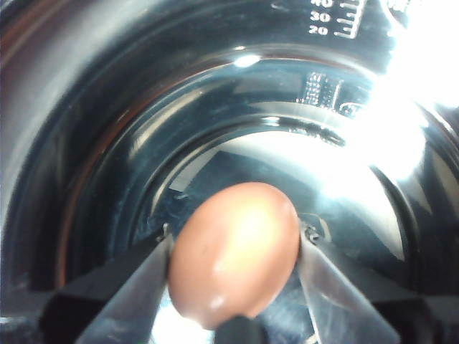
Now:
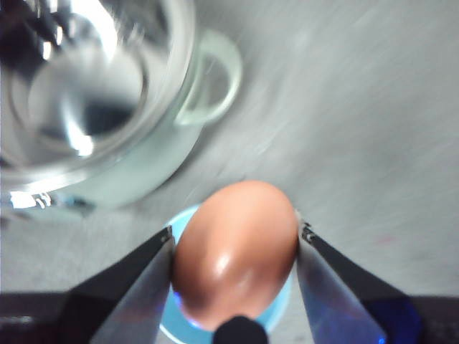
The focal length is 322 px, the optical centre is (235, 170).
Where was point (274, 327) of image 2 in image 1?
out of view
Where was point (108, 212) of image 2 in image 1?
out of view
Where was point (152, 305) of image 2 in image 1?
on the gripper
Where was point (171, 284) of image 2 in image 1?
on the gripper
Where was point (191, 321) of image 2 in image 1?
moved
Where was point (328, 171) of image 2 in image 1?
out of view
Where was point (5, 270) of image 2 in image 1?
out of view
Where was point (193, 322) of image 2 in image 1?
moved
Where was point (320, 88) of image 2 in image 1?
out of view
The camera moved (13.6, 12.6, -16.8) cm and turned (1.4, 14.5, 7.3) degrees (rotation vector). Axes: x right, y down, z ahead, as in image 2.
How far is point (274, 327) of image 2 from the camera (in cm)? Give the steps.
Same point in image 1: out of view, so can't triangulate
Depth ≈ 31.4 cm
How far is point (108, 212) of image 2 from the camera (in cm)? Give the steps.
Same point in image 1: out of view, so can't triangulate
Depth ≈ 33.1 cm
